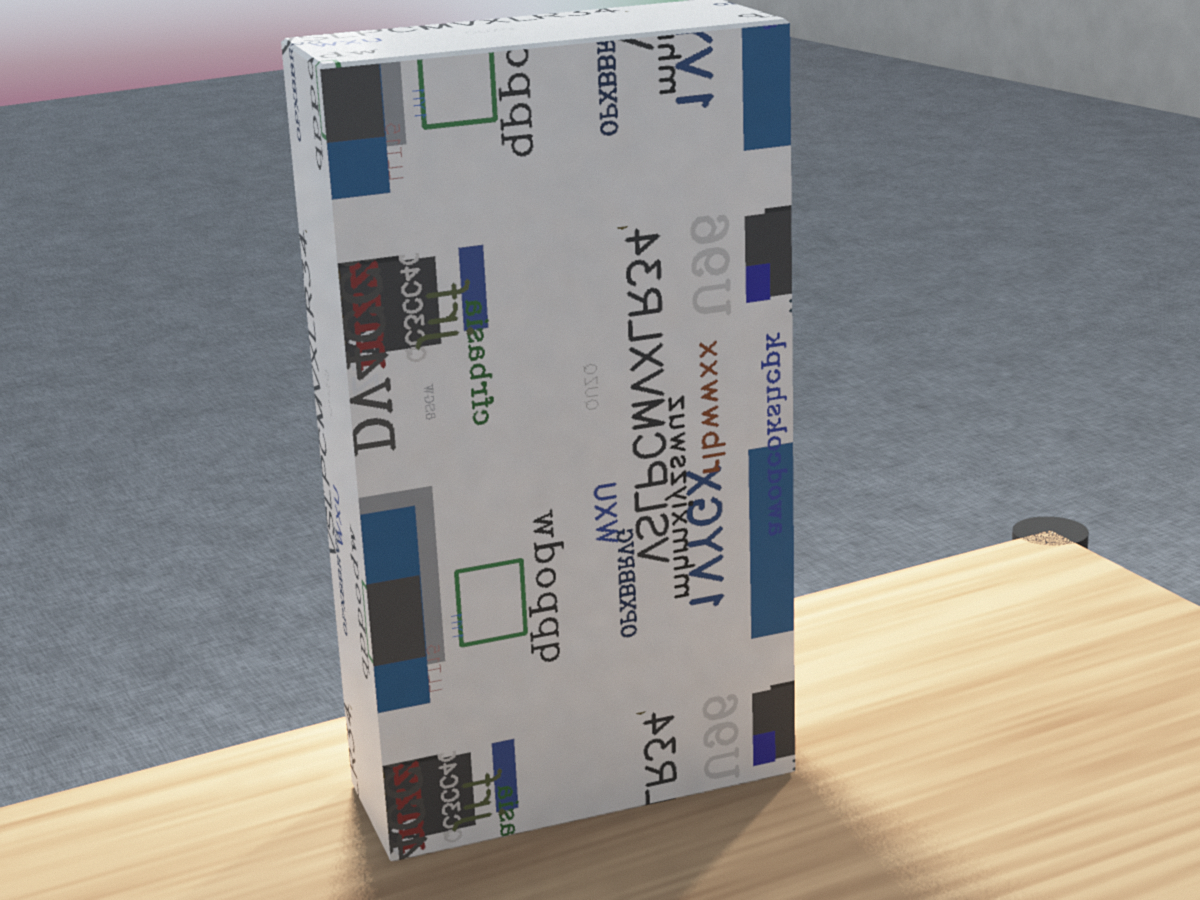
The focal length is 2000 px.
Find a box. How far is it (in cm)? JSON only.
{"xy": [553, 407], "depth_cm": 39.3}
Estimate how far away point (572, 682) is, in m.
0.414
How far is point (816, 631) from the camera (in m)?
0.508
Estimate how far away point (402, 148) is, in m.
0.366
